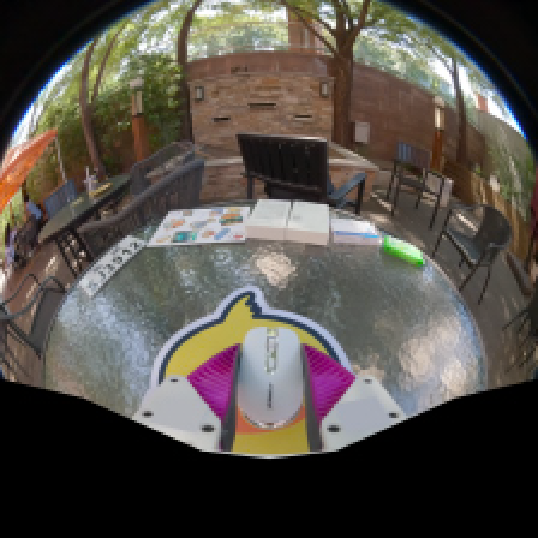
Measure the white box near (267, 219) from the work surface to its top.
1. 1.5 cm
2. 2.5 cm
2
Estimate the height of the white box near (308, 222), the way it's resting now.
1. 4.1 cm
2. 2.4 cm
2
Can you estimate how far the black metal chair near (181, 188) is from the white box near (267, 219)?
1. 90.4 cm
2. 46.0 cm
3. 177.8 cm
2
